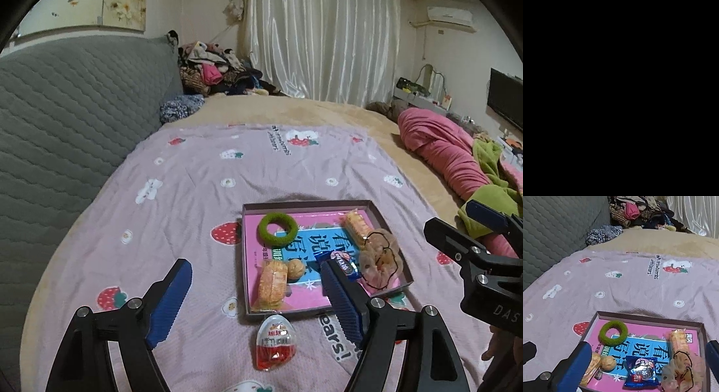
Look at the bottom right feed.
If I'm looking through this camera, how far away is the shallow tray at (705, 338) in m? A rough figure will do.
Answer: 0.34 m.
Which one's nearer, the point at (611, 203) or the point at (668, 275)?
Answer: The point at (668, 275).
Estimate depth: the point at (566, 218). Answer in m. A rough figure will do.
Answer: 0.97 m.
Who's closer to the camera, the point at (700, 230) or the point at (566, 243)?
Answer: The point at (566, 243).
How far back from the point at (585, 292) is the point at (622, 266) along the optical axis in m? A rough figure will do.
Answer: 0.15 m.
